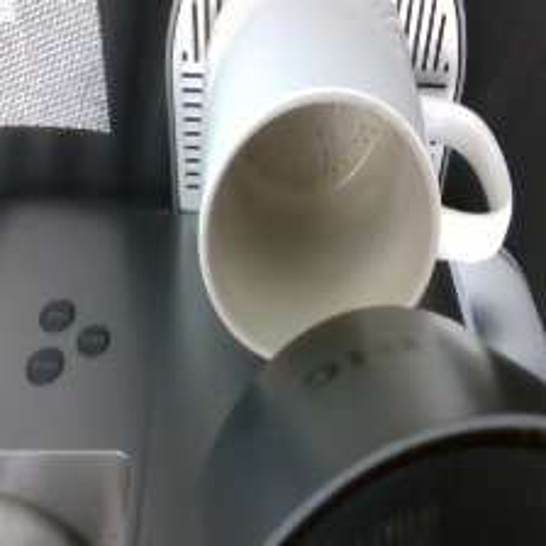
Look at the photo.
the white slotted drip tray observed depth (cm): 29.3
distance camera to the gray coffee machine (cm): 27.2
